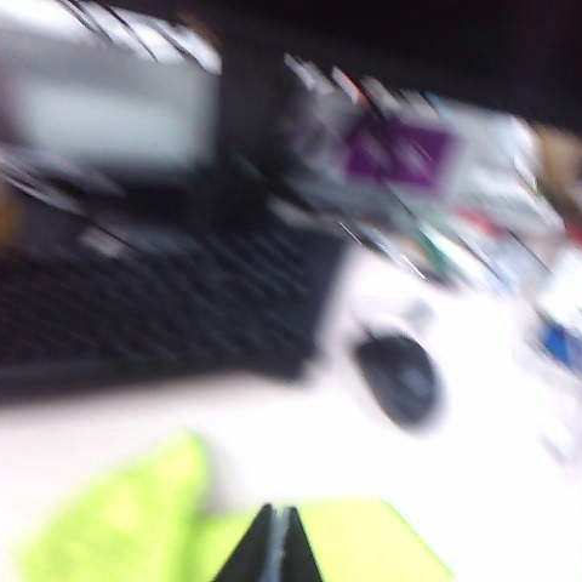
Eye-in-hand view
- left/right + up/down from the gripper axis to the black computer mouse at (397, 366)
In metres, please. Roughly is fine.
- right: 0.06 meters / down: 0.20 meters
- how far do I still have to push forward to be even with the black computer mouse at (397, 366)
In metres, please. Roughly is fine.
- 0.31 meters
